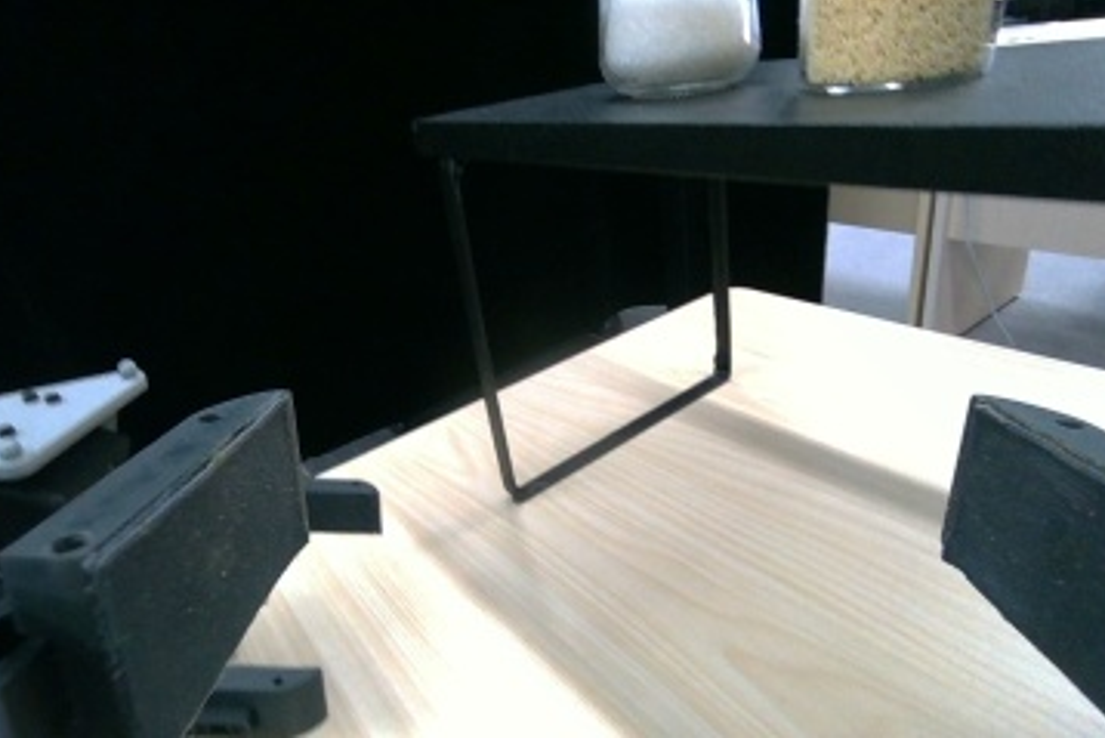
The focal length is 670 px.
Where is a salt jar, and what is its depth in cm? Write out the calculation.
Position in the image: (680, 41)
Edge pixels: (600, 47), (757, 47)
Size in pixels = 757 - 600 = 157 px
True size ≈ 6.4 cm
Depth = focal length * true size / size in pixels = 670 * 6.4 / 157 = 27.3 cm
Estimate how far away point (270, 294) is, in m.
1.209
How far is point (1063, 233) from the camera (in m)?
1.424
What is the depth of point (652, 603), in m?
0.319
